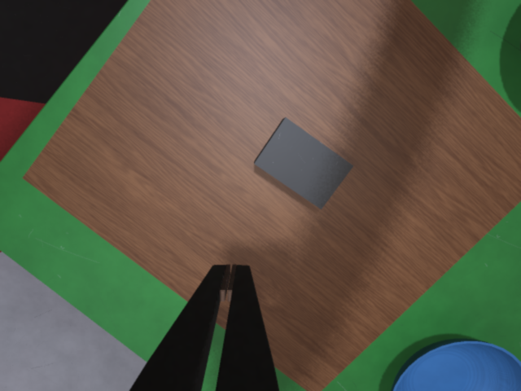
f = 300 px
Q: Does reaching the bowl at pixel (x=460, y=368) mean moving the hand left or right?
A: right
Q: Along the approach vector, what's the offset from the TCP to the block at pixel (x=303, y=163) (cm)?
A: 19.2 cm
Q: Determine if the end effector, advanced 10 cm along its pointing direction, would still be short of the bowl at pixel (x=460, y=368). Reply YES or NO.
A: YES
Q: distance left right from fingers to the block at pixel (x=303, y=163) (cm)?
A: right 5.9 cm
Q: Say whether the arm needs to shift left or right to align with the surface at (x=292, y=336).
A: right
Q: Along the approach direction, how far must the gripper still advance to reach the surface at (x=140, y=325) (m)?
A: 0.229 m
